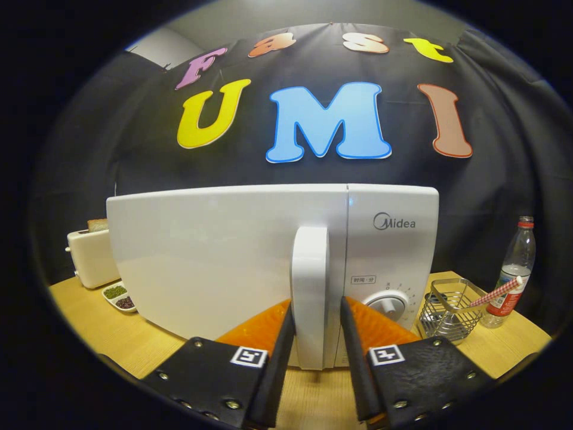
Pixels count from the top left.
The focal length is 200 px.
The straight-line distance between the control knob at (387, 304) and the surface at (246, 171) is twenty inches.
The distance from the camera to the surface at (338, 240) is five inches.
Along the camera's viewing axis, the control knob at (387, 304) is five inches out.
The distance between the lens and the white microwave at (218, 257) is six inches.
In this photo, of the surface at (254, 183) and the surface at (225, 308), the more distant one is the surface at (254, 183).
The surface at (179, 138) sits twenty-four inches from the camera.
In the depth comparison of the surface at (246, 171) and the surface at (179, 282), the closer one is the surface at (179, 282).
